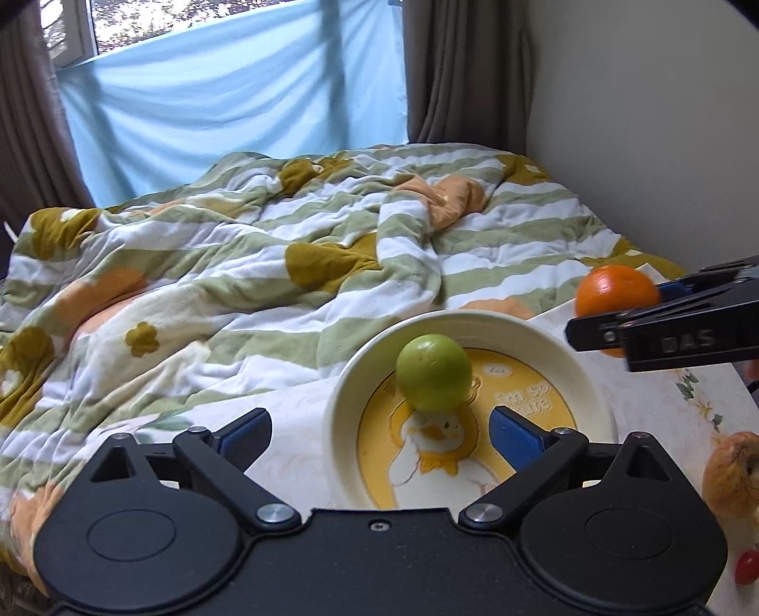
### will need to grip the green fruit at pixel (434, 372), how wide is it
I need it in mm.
50 mm

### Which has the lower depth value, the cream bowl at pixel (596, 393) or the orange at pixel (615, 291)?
The orange

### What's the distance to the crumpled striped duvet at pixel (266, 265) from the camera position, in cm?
58.9 cm

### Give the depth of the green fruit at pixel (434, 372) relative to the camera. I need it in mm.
217 mm

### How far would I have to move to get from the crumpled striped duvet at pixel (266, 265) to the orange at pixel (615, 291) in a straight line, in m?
0.546 m

